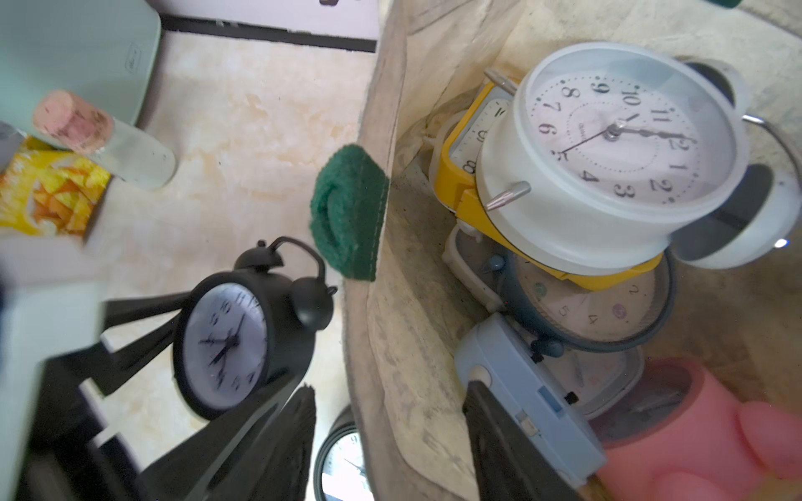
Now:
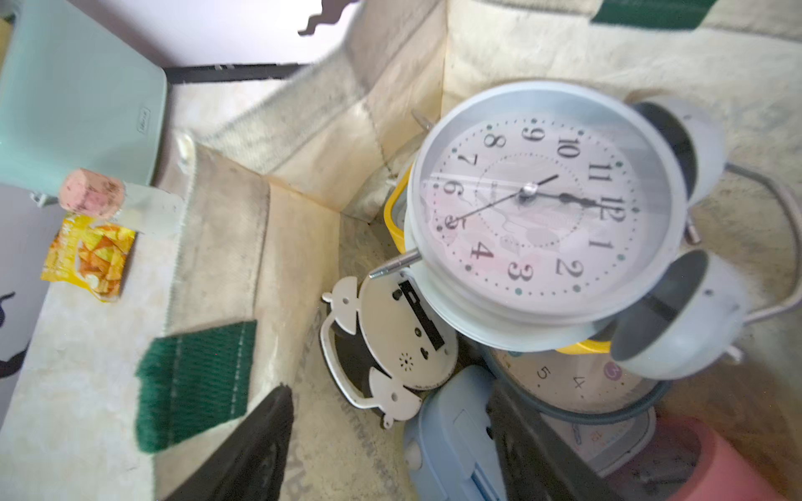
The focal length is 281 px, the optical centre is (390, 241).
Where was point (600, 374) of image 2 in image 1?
[610, 313]
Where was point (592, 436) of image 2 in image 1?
[591, 380]
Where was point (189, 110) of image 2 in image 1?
[185, 60]
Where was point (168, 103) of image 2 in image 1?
[160, 48]
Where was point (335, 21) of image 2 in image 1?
out of view
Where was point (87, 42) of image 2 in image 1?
out of view
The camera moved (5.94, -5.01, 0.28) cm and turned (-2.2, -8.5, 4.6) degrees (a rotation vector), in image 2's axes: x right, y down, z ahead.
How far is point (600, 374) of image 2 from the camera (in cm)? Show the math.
In image 1: (610, 313)
Lens distortion: small, but non-square pixels can throw off triangulation
Estimated depth: about 17.6 cm
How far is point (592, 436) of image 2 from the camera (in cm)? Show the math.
In image 1: (591, 380)
Lens distortion: small, but non-square pixels can throw off triangulation
Estimated depth: about 20.1 cm
